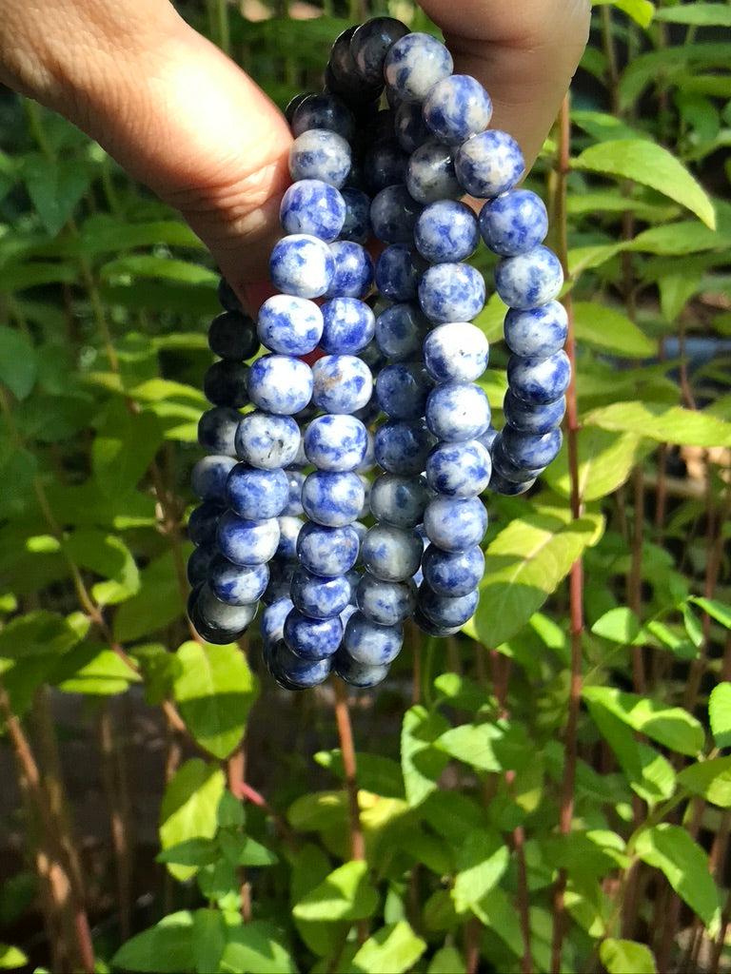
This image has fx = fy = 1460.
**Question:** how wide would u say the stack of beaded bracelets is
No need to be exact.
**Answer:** 4 centimeters

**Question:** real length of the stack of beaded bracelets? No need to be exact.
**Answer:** 8 centimeters

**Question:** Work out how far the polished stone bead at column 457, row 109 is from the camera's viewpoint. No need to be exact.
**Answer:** 16 centimeters

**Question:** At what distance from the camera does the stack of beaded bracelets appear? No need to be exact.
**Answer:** 18 centimeters

